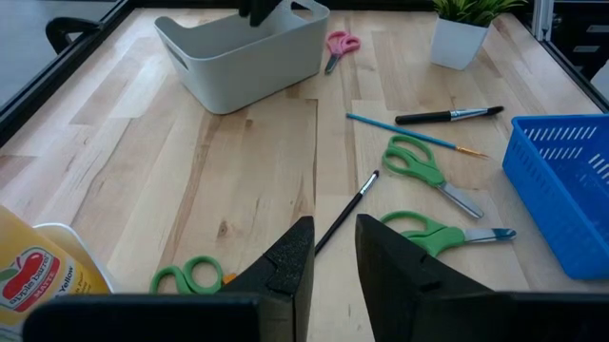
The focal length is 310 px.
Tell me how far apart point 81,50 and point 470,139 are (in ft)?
1.86

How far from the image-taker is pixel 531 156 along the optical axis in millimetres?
272

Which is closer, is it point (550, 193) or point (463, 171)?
point (550, 193)

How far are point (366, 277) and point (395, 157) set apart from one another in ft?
0.87

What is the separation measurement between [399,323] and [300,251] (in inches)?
1.09

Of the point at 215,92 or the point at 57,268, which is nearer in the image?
the point at 57,268

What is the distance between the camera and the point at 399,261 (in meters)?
0.07

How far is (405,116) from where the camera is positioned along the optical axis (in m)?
0.37

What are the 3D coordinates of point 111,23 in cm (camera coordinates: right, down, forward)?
(-34.0, -26.3, 53.1)

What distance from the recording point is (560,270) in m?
0.26

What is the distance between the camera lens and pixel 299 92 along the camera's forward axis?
16.31 inches

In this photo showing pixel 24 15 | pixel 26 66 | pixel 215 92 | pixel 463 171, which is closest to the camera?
pixel 463 171

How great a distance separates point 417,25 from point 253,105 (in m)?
0.35

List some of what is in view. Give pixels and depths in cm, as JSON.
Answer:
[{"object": "blue brush", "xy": [428, 139], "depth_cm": 35.3}, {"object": "grey bin", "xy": [242, 52], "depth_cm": 33.4}, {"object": "dark brush", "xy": [346, 211], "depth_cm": 29.0}, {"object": "black-handled brush", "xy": [447, 115], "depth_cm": 37.1}]

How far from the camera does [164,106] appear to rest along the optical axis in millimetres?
396

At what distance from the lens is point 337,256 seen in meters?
0.26

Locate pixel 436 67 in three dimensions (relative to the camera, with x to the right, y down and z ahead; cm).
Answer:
(19.1, -15.7, 45.4)

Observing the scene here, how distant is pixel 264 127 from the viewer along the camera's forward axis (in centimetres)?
36.9
